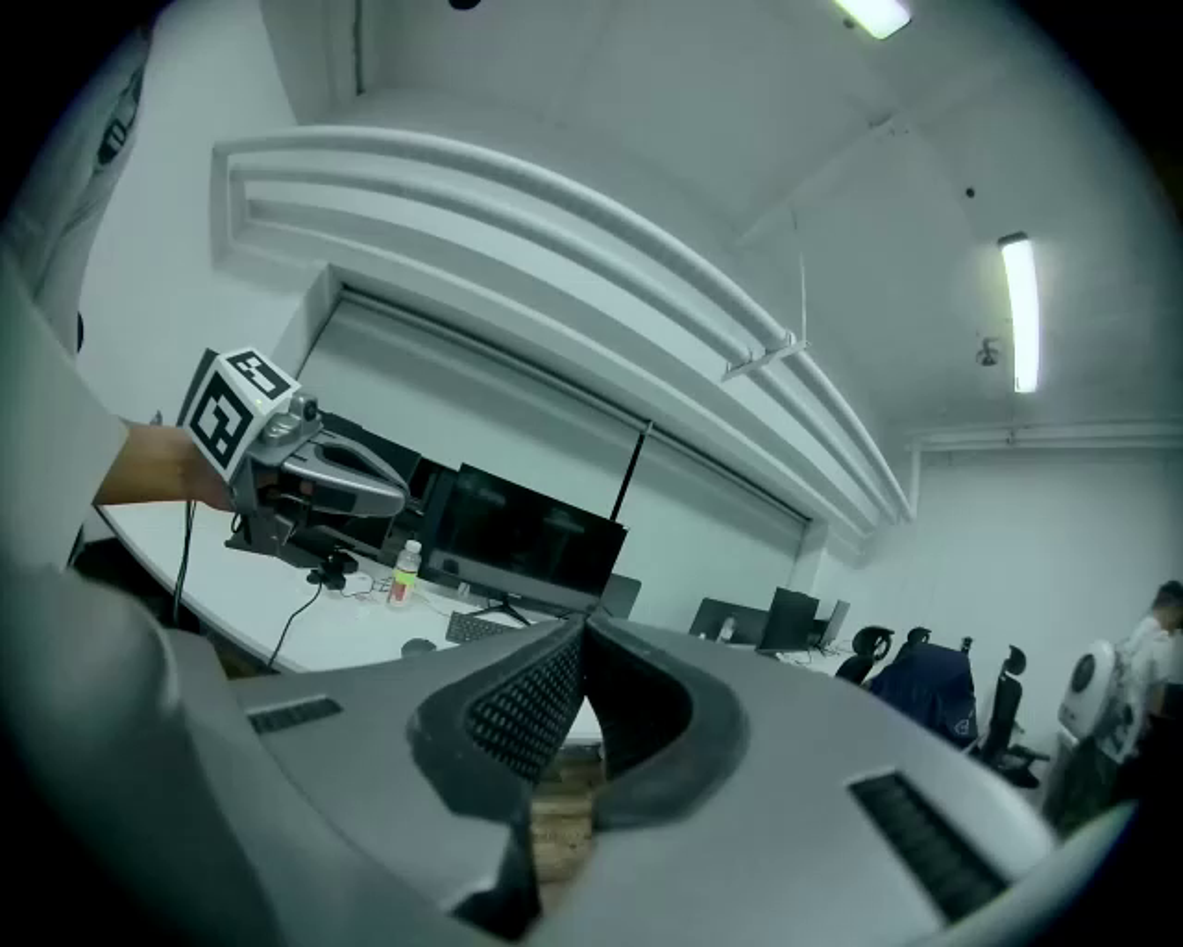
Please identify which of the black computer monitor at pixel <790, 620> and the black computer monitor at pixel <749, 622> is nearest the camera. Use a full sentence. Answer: Of the black computer monitor at pixel <749, 622> and the black computer monitor at pixel <790, 620>, the one nearer the lens is the black computer monitor at pixel <790, 620>.
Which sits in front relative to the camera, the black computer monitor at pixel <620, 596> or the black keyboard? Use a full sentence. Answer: The nearer to the camera, of the black computer monitor at pixel <620, 596> and the black keyboard, is the black keyboard.
